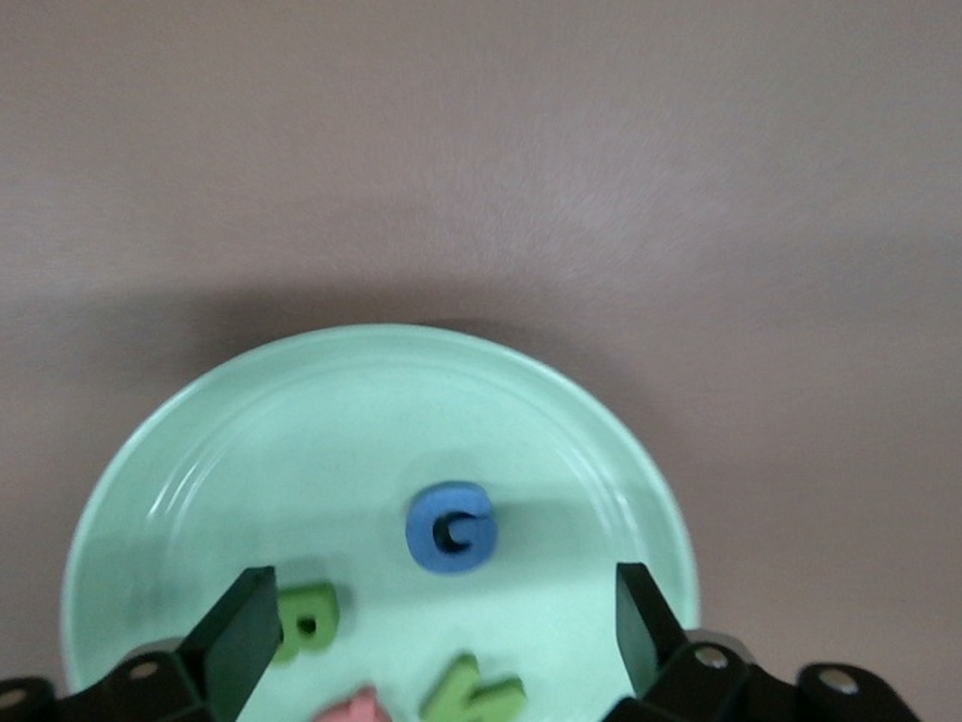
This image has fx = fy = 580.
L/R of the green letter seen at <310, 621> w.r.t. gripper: left
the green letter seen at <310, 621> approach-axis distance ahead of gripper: 4cm
